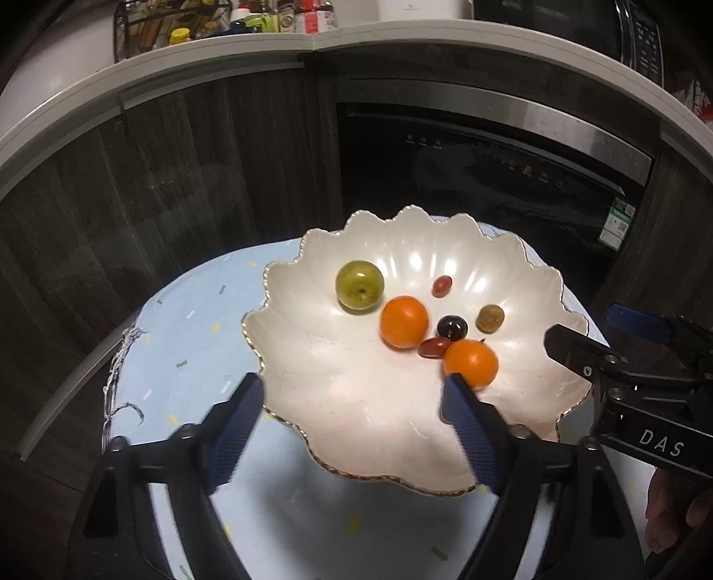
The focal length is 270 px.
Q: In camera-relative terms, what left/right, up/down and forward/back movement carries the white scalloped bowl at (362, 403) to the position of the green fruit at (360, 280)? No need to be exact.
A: 0.00 meters to the left, 0.10 meters up, 0.04 meters forward
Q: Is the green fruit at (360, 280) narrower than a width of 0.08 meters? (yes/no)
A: Yes
